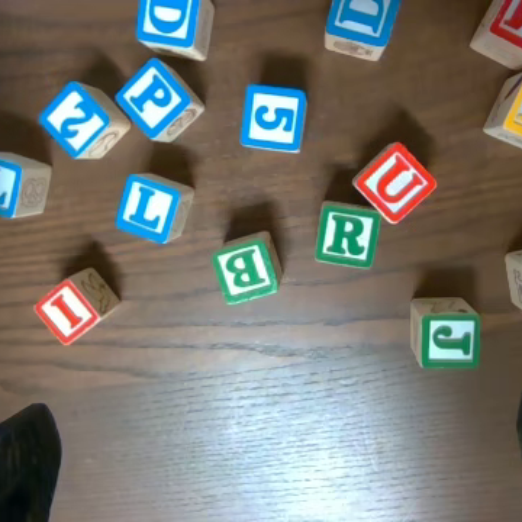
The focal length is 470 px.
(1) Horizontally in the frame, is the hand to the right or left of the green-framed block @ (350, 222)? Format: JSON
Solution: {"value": "left"}
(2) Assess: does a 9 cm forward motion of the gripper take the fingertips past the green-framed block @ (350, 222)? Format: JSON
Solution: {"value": false}
